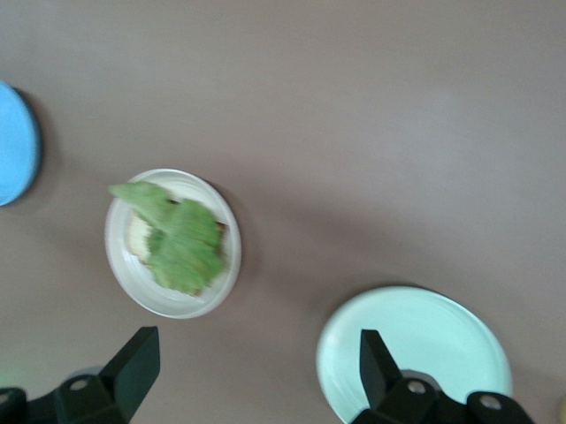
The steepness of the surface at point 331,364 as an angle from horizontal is 32°.
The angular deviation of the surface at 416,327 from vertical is 87°.
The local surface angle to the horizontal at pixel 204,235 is 37°.
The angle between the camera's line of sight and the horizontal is 73°.
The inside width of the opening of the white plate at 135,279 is 0.18m.
